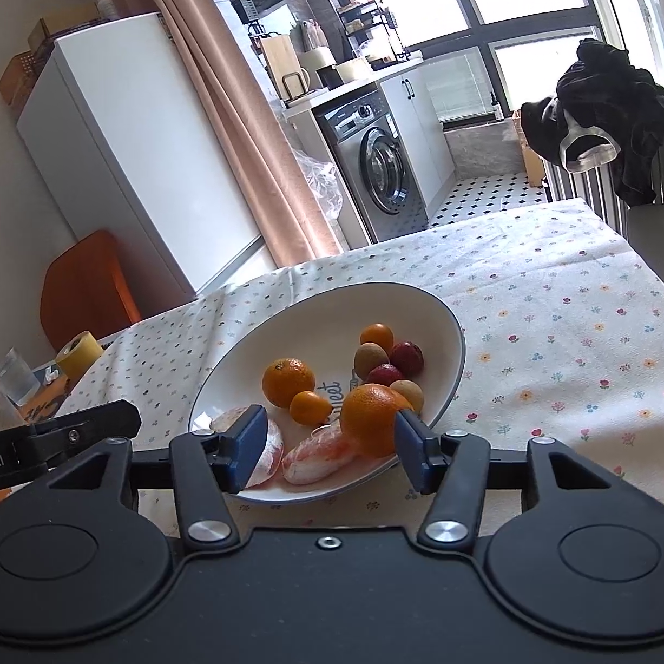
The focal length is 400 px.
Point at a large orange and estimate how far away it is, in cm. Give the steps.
Location: (369, 408)
Edge pixels: (358, 450), (385, 386)
Apparent size = √((385 − 358)² + (450 − 386)²) = 69 px
Physical size ≈ 3.7 cm
Depth = focal length × physical size / apparent size = 400 × 3.7 / 69 = 21.4 cm
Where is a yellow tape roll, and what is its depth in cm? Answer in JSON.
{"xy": [80, 352], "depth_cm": 55.1}
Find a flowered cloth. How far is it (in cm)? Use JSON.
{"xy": [583, 352], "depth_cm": 23.0}
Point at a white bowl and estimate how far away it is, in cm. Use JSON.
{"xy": [318, 330], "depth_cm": 34.8}
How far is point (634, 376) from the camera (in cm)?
19.5
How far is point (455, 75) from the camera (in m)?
2.276
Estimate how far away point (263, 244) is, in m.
1.298
